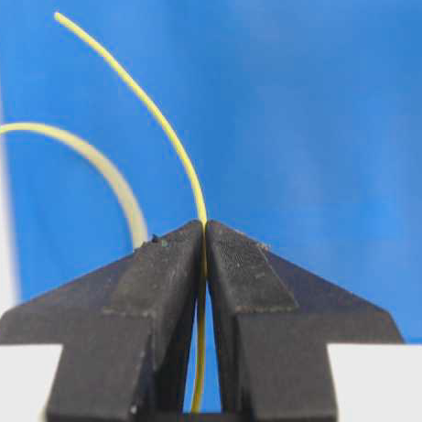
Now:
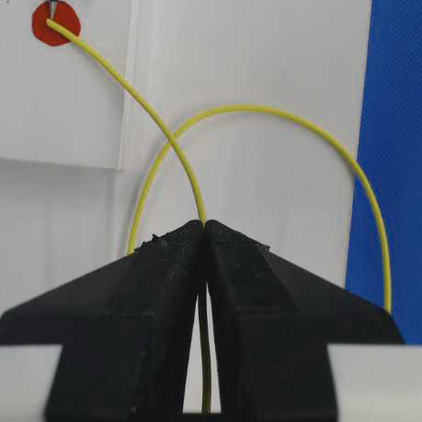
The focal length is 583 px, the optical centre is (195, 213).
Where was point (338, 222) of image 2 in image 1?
[2, 237]
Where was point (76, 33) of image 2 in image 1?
out of view
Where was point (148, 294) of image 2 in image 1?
on the gripper
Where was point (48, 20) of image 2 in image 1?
out of view
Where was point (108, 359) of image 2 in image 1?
on the gripper
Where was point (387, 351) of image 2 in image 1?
on the gripper
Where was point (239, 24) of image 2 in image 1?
out of view
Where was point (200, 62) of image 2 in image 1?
out of view
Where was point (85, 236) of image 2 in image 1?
out of view
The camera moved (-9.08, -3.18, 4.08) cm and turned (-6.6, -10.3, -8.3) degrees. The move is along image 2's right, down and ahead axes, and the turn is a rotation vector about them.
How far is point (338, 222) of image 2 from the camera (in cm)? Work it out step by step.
In image 1: (2, 237)
Lens distortion: small
With the camera's turn undone = (2, 237) rotated by (6.6, 10.3, 8.3) degrees = (115, 151)
Shift in x = 115 - 338 = -223 px
Pixels from centre = 115 - 195 = -80 px
Depth = (focal length · move right - pixels from centre · move ahead) / shift = (583 · (-9.08) - (-80) · 4.08) / (-223) = (-5293.64 - (-326.4)) / (-223) = -4967.24 / (-223) = 22.3 cm
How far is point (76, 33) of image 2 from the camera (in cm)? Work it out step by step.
In image 1: out of view, so can't triangulate
Estimated depth ≈ 19.7 cm
